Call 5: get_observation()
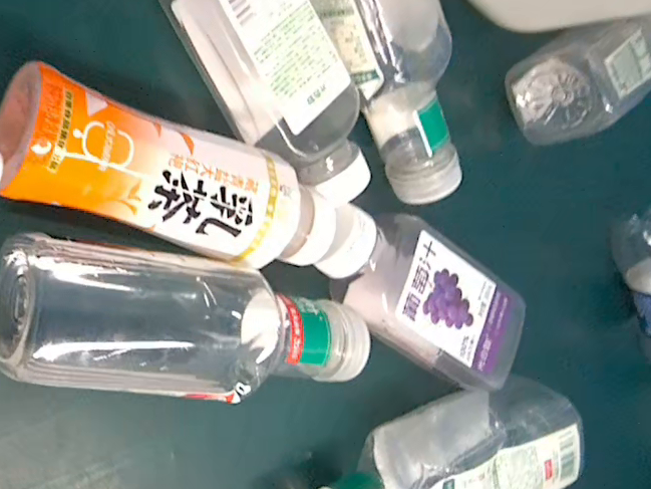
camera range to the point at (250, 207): 336 mm
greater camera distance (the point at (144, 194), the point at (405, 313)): The point at (405, 313)
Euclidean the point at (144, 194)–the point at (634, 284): 447 mm
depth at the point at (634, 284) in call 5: 633 mm
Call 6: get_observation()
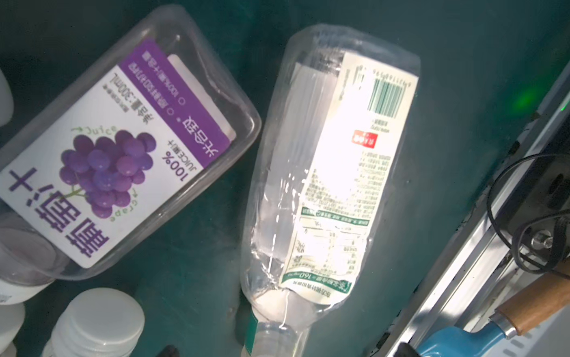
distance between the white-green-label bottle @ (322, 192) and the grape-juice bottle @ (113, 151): 96 mm
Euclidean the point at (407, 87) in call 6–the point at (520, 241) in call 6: 175 mm
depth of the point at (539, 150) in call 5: 594 mm
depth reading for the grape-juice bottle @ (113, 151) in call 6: 122 mm
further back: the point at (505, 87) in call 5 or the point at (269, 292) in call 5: The point at (505, 87) in call 5
